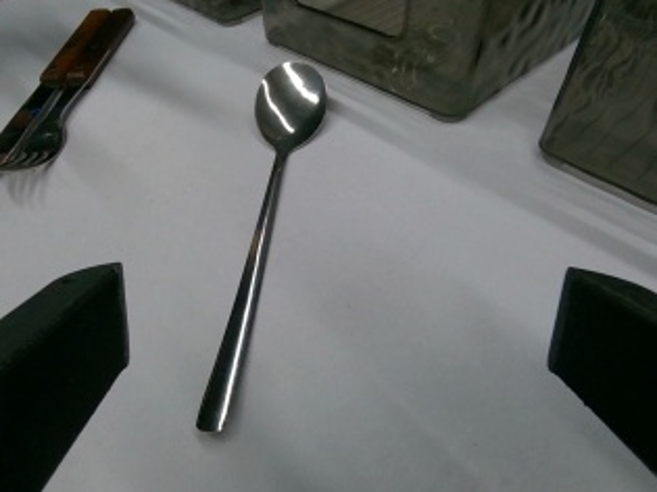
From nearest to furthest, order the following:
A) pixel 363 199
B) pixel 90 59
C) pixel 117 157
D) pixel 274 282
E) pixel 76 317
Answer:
pixel 76 317, pixel 274 282, pixel 363 199, pixel 117 157, pixel 90 59

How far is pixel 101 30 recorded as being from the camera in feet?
0.991

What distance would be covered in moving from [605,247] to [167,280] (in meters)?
0.160

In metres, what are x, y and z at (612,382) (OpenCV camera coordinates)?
(0.046, 0.022, 0.077)

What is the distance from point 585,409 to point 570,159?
0.109m

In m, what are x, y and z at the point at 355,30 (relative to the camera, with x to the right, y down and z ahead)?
(0.014, -0.111, 0.234)

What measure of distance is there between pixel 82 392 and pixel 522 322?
129 millimetres

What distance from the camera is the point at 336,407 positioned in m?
0.133

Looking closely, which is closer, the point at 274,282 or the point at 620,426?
the point at 620,426

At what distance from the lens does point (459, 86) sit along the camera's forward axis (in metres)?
0.214

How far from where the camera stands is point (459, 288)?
15.9cm

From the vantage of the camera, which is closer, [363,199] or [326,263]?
[326,263]

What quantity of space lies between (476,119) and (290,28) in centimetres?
12.5

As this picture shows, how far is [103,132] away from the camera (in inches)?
9.29

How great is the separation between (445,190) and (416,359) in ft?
0.260

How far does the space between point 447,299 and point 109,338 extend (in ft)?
0.366

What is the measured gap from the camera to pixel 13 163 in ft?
0.708

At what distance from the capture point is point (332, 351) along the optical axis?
145mm

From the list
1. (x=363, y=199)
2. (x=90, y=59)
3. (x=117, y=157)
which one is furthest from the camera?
(x=90, y=59)

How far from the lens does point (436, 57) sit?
210 mm

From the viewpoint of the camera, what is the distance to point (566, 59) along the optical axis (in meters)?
0.260

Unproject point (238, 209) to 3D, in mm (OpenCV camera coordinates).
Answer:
(-38, -16, 191)

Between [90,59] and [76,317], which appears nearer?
[76,317]
